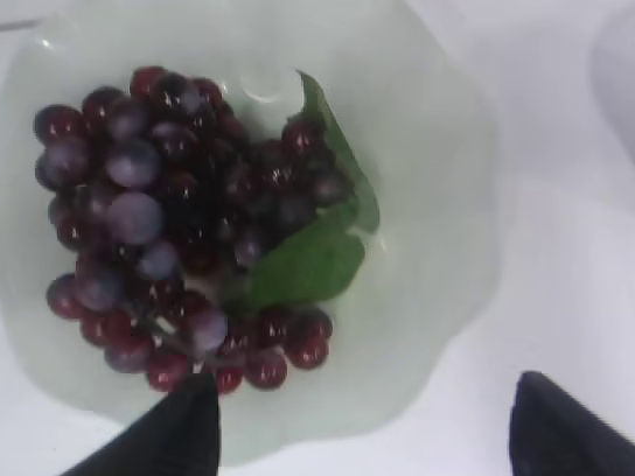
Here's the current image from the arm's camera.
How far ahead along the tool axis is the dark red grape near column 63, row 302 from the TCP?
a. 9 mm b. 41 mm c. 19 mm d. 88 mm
d

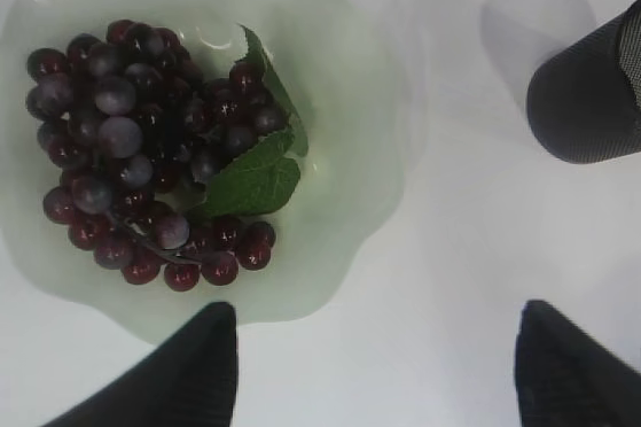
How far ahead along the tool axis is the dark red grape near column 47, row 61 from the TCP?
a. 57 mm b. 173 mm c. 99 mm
b

